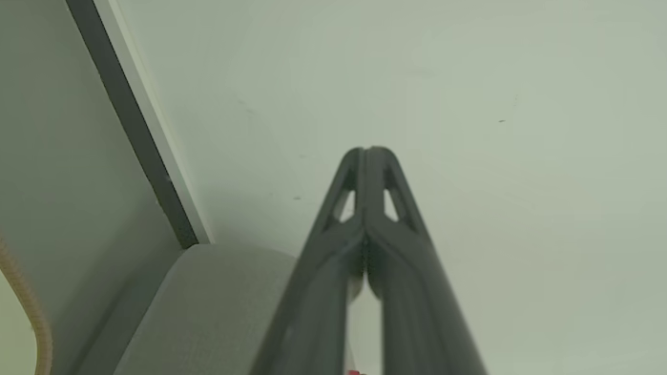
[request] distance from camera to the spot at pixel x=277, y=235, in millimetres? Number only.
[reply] 828
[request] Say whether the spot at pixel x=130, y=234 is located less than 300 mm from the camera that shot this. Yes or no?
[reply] No.
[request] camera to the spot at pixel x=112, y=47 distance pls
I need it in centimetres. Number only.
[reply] 63.3
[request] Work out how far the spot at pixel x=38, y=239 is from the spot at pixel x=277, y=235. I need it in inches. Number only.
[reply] 13.9
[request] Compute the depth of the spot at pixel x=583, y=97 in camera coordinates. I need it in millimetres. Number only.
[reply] 561
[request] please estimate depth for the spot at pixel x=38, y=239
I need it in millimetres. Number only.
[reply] 622
